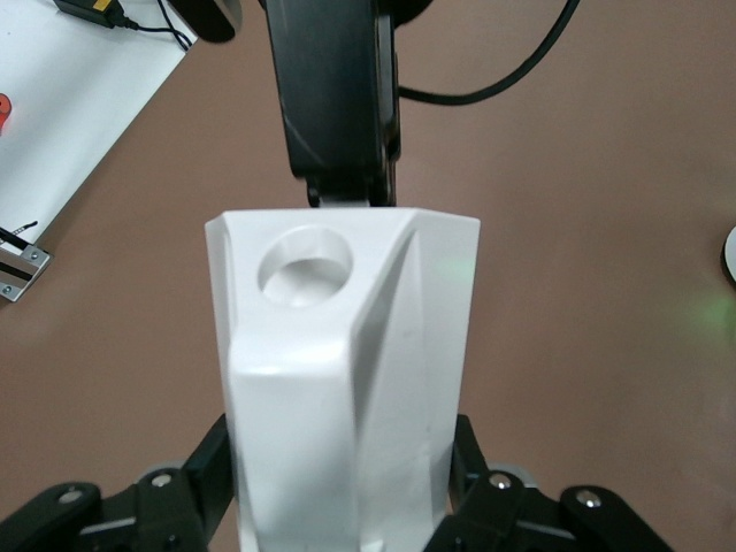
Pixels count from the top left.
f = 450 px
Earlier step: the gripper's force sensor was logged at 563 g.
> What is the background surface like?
A plain brown surface
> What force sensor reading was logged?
563 g
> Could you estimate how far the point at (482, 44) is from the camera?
77.6 centimetres.
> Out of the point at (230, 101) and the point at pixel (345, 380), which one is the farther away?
The point at (230, 101).
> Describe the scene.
A white, angular object with a round recess sits between black gripper fingers, with a black arm part and a cable above it. Behind it is a plain brown surface. A white surface with a small black device, cables and part of a red item shows at the upper left.
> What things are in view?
White angular object, black gripper fingers, black arm part, cables, white tabletop
